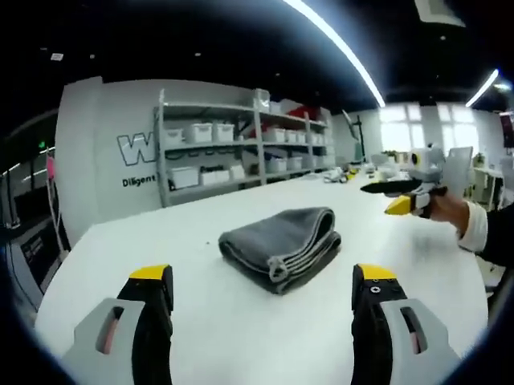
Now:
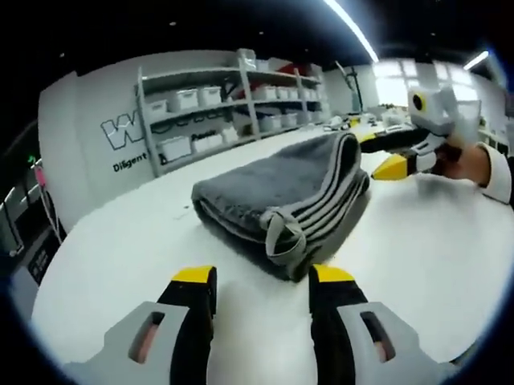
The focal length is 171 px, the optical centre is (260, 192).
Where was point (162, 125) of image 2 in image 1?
[175, 152]
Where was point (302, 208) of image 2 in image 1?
[289, 257]
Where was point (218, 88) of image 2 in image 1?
[232, 126]
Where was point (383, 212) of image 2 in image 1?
[345, 261]
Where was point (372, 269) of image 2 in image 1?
[326, 293]
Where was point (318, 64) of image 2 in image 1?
[327, 108]
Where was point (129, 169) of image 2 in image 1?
[137, 187]
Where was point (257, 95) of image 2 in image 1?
[267, 136]
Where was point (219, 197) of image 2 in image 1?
[242, 245]
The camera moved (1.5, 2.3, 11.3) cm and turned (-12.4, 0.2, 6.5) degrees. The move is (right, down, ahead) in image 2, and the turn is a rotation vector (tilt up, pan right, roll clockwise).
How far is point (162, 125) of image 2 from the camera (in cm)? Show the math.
Match in image 1: (175, 152)
Lens distortion: too large to triangulate
Depth ≈ 201.0 cm
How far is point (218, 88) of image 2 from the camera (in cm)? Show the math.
Match in image 1: (232, 126)
Lens distortion: too large to triangulate
Depth ≈ 188.2 cm
